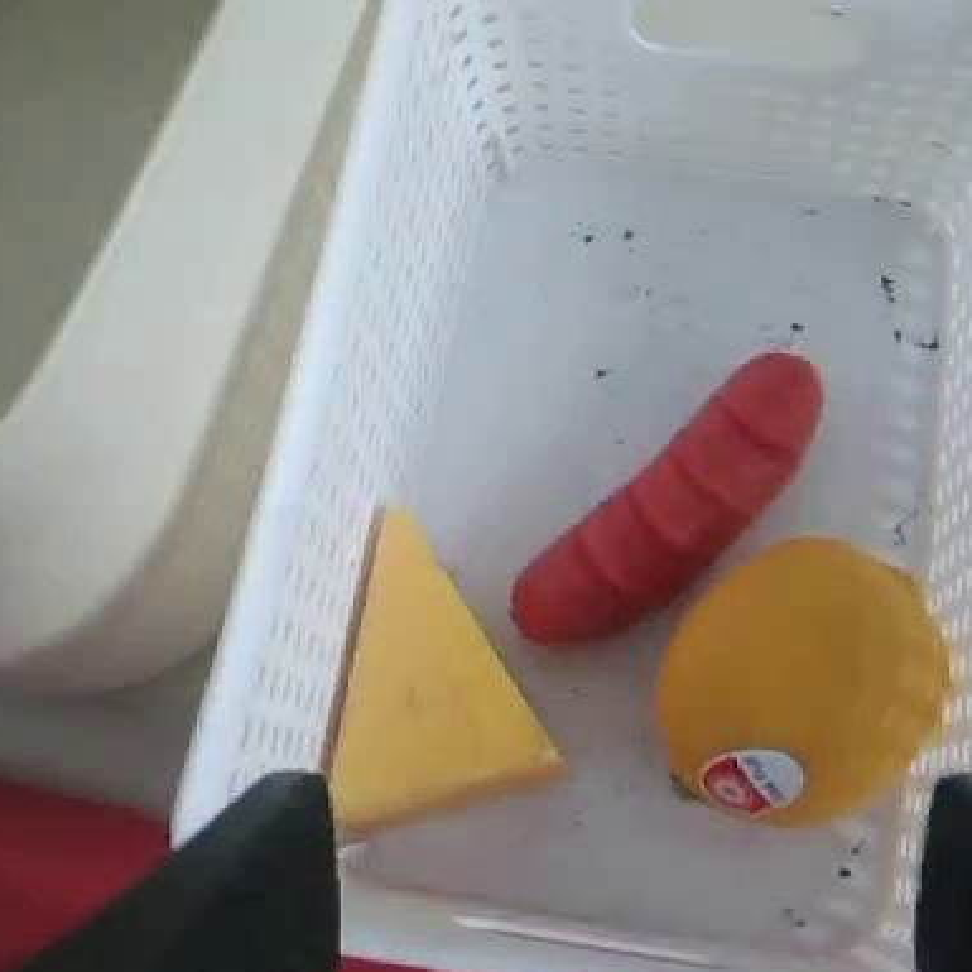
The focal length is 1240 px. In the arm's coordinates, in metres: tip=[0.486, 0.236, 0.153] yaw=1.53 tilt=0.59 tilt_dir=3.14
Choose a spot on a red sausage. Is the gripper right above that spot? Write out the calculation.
Red sausage: at (642, 546)
Going straight down, the gripper lands at: (634, 835)
Error right in the picture ≈ 0.000 m
Error up in the picture ≈ 0.064 m
Picture right, in the arm's axes = (cos(yaw), sin(yaw)) = (cos(1.53), sin(1.53)) = (0.041, 0.999)
Picture up, in the arm's axes = (-sin(yaw), cos(yaw)) = (-0.999, 0.041)
Move = error right * picture right + error up * picture up = 0.000 * (0.041, 0.999) + 0.064 * (-0.999, 0.041) = (-0.064, 0.003) m
Goal = tip + move = (0.486, 0.236) + (-0.064, 0.003) = (0.422, 0.239) m
Distance to move = sqrt((-0.064)^2 + 0.003^2) = 0.064 m
Lined up (within 0.02 m)? 0.064 >= 0.02, so no
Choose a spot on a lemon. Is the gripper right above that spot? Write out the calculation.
Lemon: at (806, 680)
Going straight down, the gripper lands at: (634, 835)
Error right in the picture ≈ 0.033 m
Error up in the picture ≈ 0.031 m
Picture right, in the arm's axes = (cos(yaw), sin(yaw)) = (cos(1.53), sin(1.53)) = (0.041, 0.999)
Picture up, in the arm's axes = (-sin(yaw), cos(yaw)) = (-0.999, 0.041)
Move = error right * picture right + error up * picture up = 0.033 * (0.041, 0.999) + 0.031 * (-0.999, 0.041) = (-0.030, 0.034) m
Goal = tip + move = (0.486, 0.236) + (-0.030, 0.034) = (0.456, 0.270) m
Distance to move = sqrt((-0.030)^2 + 0.034^2) = 0.045 m
Lined up (within 0.02 m)? 0.045 >= 0.02, so no
